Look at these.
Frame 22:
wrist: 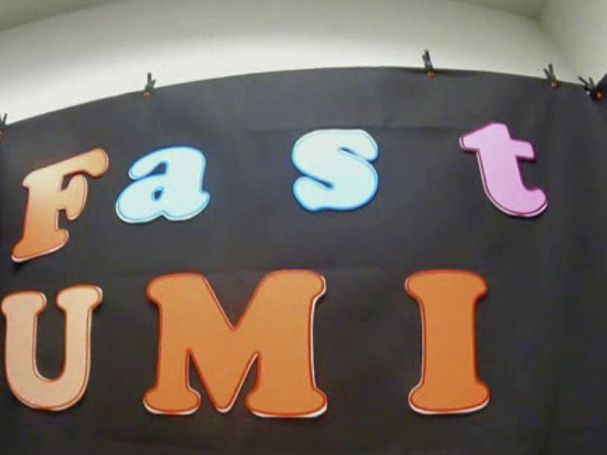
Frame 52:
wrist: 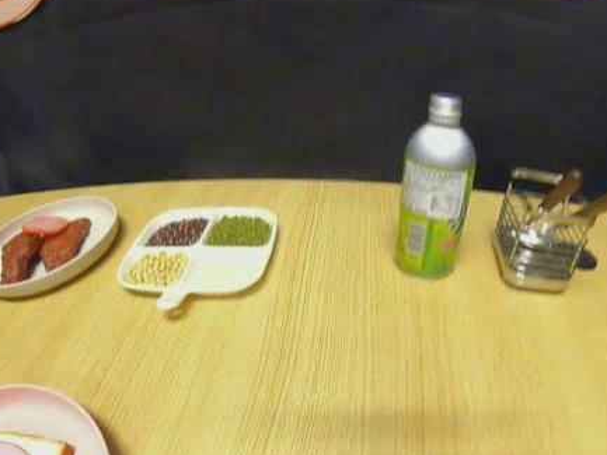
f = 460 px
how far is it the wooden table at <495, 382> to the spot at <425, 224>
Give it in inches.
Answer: About 6.5 inches
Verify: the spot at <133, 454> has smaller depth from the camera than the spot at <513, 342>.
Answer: Yes
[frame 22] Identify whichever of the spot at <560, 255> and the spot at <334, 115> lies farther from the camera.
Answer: The spot at <334, 115>
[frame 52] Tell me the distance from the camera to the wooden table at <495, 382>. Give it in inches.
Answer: About 12.4 inches
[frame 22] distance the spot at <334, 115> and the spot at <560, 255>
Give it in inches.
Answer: About 26.3 inches
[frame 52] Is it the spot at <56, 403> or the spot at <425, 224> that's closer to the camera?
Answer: The spot at <56, 403>
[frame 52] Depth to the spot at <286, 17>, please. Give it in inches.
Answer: About 23.3 inches
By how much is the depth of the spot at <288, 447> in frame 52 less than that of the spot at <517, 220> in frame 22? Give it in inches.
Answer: 27.5 inches
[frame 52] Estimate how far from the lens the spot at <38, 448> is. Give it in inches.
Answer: About 9.6 inches
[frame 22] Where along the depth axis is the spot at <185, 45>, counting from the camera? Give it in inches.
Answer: About 68.9 inches
